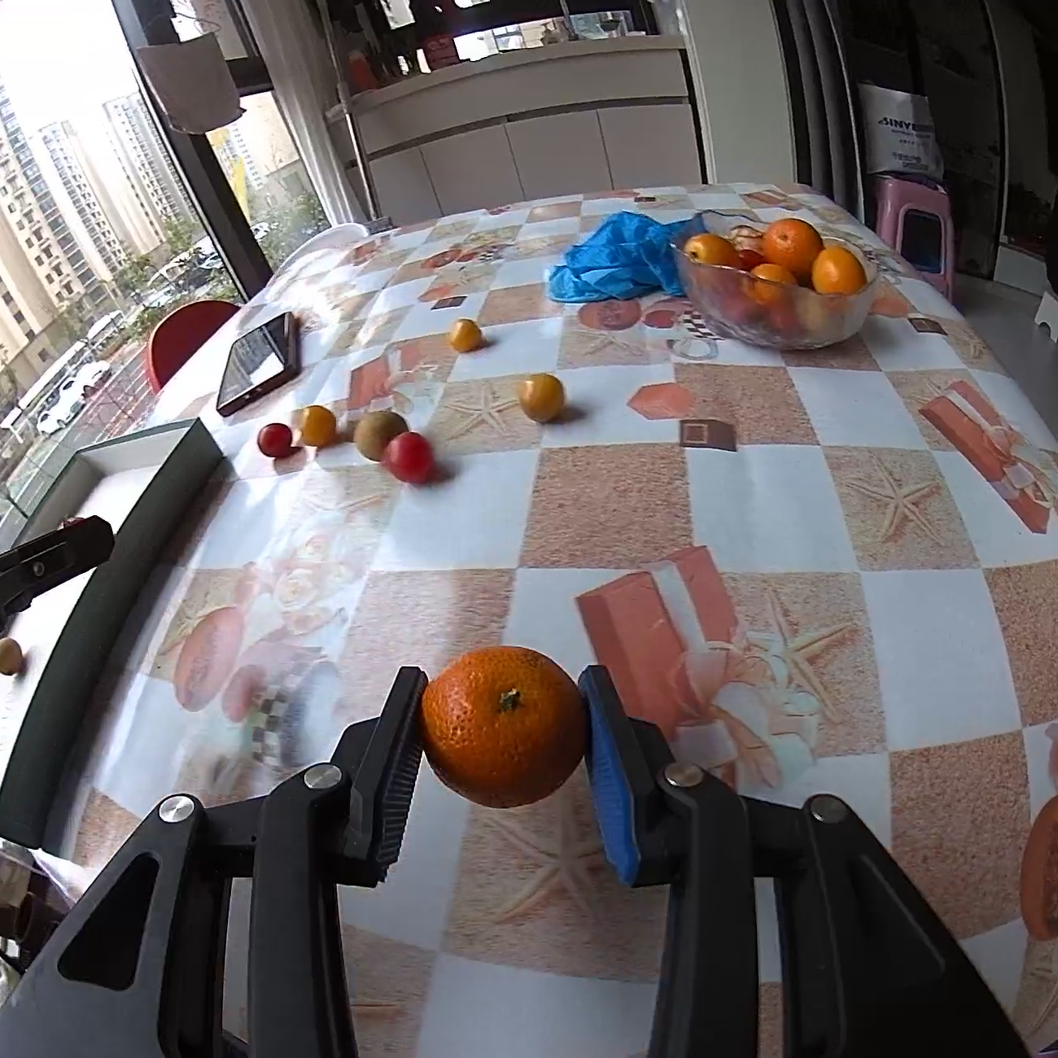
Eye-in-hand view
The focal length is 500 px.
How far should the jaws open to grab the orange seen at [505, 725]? 3.4cm
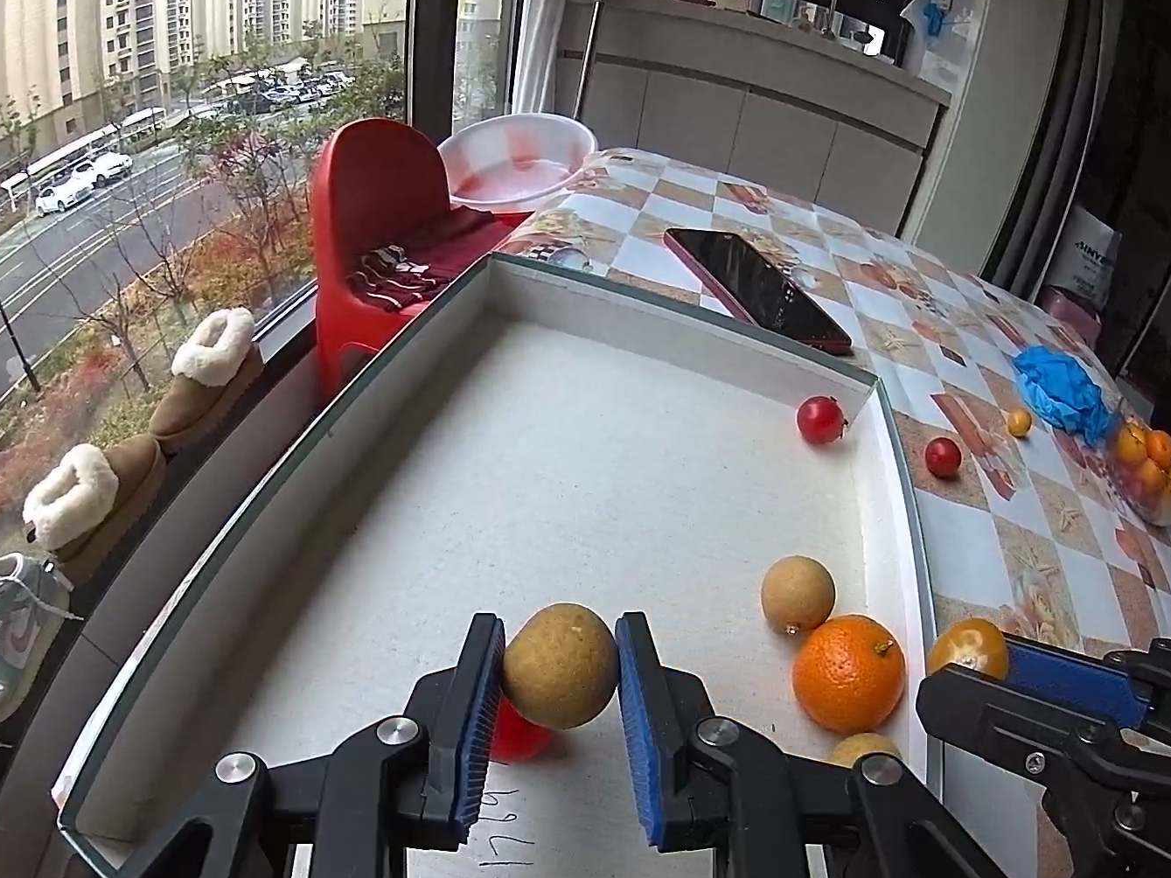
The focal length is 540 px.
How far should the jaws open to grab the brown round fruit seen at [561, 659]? 2.5cm
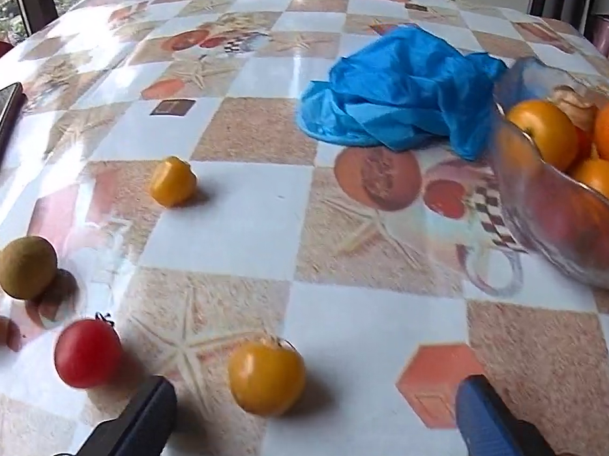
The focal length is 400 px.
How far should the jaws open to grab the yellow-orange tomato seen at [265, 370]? 2.1cm
